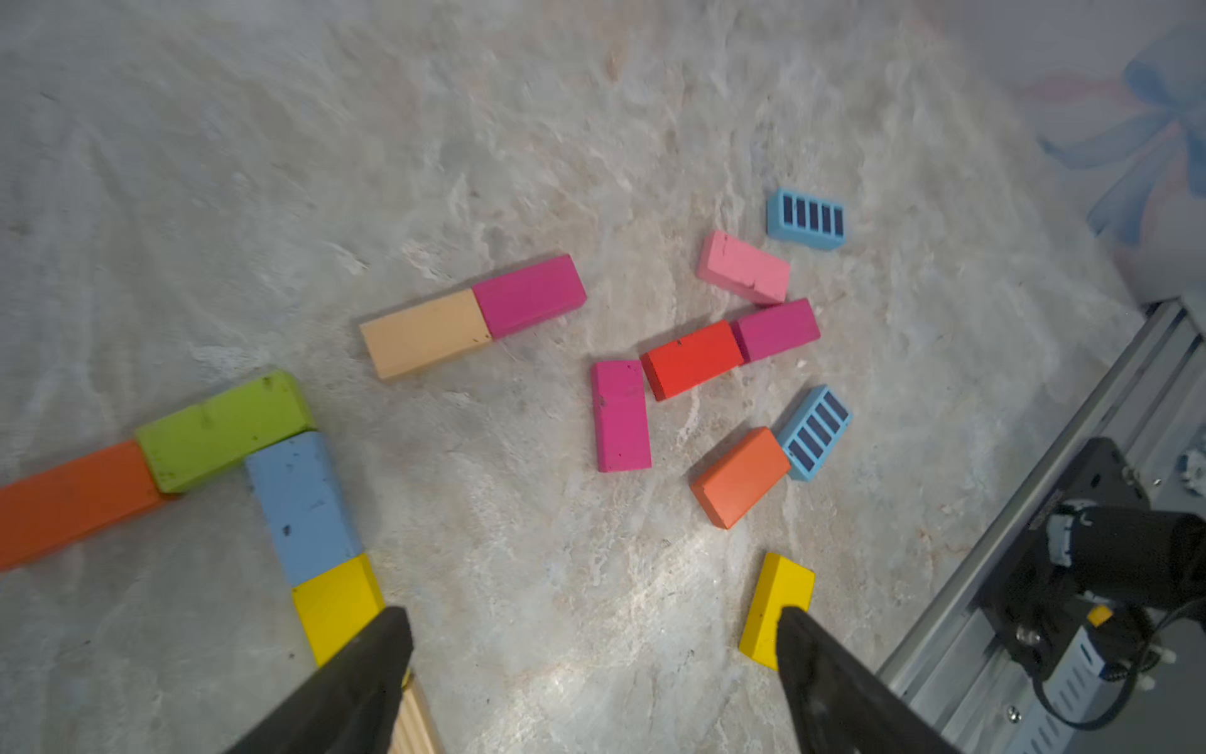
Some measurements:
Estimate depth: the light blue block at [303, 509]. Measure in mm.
The camera sees the light blue block at [303, 509] at a depth of 197 millimetres.

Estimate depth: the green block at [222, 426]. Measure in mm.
The camera sees the green block at [222, 426] at a depth of 194 millimetres.

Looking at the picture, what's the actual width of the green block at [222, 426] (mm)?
A grasp on the green block at [222, 426] requires a jaw opening of about 31 millimetres.

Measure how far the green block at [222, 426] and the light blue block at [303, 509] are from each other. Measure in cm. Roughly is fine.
A straight line from the green block at [222, 426] to the light blue block at [303, 509] would be 5 centimetres long.

